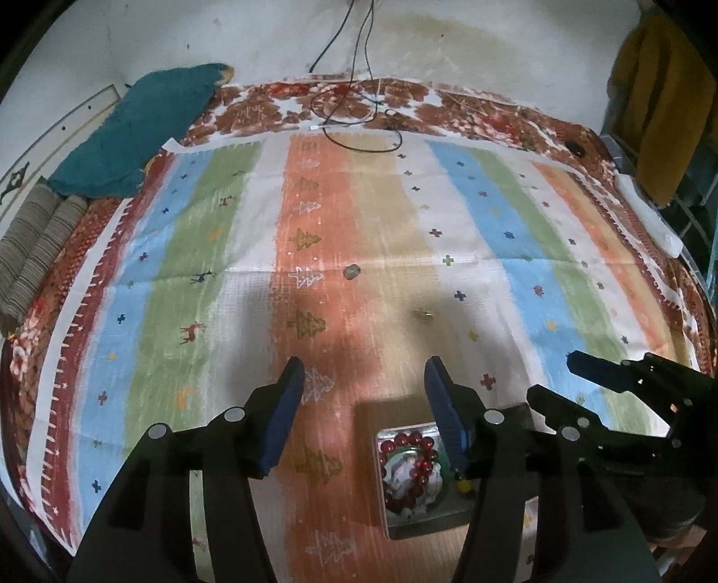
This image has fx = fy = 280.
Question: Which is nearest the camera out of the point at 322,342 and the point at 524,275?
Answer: The point at 322,342.

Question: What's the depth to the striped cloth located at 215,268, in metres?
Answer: 0.324 metres.

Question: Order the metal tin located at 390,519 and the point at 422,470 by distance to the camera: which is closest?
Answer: The metal tin located at 390,519.

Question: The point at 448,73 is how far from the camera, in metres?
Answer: 0.708 metres.

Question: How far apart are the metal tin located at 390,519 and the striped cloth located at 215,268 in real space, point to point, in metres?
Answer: 0.350 metres.

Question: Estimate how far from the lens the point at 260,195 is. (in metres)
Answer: 0.413 metres.

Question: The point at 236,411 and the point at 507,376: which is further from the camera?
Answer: The point at 507,376.

